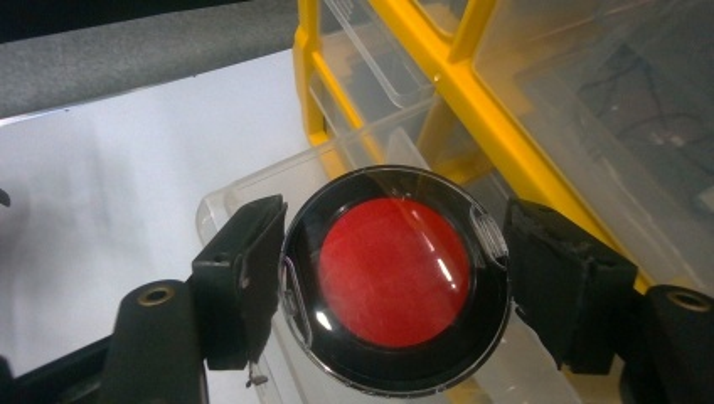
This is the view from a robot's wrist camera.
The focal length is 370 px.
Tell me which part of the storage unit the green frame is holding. The storage unit's frame is yellow, not green, and it holds clear plastic drawers.
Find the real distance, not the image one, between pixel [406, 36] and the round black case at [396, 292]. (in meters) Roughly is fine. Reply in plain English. A string stretched from pixel [406, 36] to the round black case at [396, 292] would measure 0.10 m.
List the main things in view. Gripper fingers, round black and red item, clear plastic drawers, yellow frame, white surface
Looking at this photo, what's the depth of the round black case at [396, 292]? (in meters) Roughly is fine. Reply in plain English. The z-distance from the camera to the round black case at [396, 292] is 0.08 m.
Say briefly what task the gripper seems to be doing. Handling a round item at a drawer
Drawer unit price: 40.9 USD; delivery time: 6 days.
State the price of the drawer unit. The drawer unit's price is 40.9 USD.
